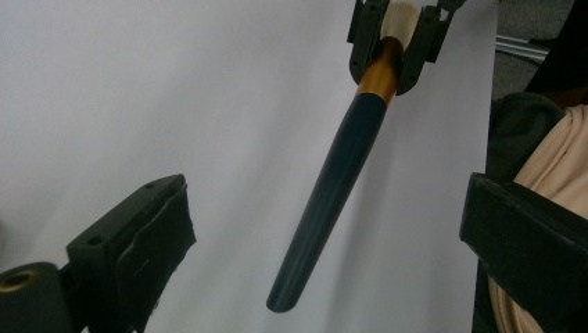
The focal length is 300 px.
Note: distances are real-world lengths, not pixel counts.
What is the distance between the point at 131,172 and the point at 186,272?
8.7 centimetres

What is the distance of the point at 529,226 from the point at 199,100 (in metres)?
0.234

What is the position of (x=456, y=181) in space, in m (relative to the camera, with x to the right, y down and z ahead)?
(0.119, 0.011, 0.219)

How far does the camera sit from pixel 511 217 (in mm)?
74

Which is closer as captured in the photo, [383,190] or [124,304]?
[124,304]

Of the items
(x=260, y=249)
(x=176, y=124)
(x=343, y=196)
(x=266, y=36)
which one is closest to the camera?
(x=343, y=196)

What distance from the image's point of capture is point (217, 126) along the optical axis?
0.238 metres

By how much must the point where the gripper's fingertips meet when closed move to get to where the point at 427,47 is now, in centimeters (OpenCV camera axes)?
(5.4, -6.4, 2.9)

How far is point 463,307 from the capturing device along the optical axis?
0.184m

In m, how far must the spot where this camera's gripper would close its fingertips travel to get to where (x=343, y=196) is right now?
0.018

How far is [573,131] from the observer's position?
0.253m

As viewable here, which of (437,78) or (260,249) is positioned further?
(437,78)

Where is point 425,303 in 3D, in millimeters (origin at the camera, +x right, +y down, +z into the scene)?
(81, 84, 185)

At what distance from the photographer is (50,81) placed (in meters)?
0.257

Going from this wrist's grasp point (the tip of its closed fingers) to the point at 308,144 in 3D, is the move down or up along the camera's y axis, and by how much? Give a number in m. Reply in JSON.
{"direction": "up", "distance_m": 0.024}

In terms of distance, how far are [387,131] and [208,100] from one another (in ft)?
0.482

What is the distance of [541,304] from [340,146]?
0.084 meters

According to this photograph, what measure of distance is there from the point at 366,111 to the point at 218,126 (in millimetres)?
137

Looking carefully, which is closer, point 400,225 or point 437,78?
point 400,225

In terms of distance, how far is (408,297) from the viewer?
0.186 m

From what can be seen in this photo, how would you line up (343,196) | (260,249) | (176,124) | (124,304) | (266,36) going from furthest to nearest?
(266,36), (176,124), (260,249), (343,196), (124,304)

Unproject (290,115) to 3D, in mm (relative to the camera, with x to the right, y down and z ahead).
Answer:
(-3, -41, 242)

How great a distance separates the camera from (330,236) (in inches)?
7.94

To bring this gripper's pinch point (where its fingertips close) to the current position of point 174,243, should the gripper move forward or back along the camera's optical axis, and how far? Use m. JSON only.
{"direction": "back", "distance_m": 0.030}

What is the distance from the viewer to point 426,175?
220mm

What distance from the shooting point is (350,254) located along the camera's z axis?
0.197 m

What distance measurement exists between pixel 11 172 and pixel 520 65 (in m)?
1.480
